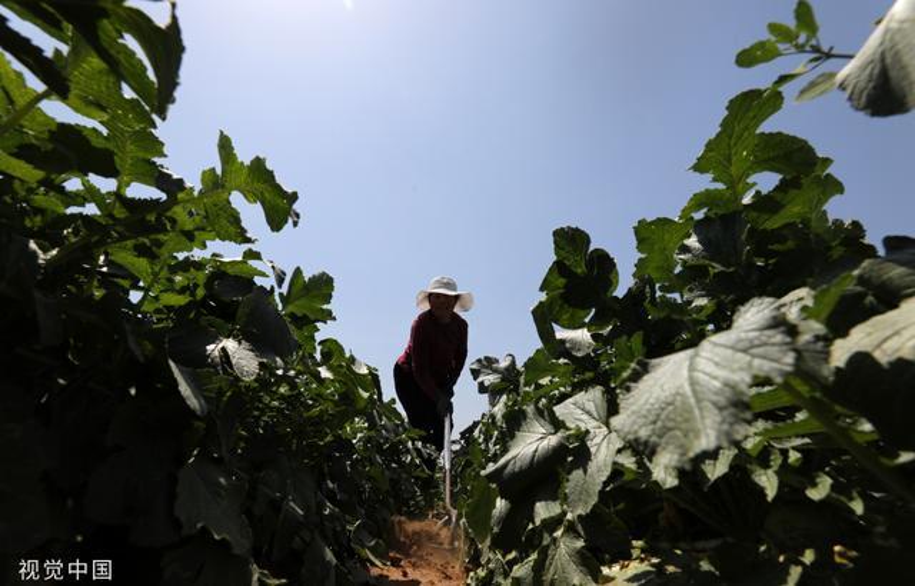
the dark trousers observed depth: 4.8m
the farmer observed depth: 4.7m
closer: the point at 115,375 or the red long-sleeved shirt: The point at 115,375
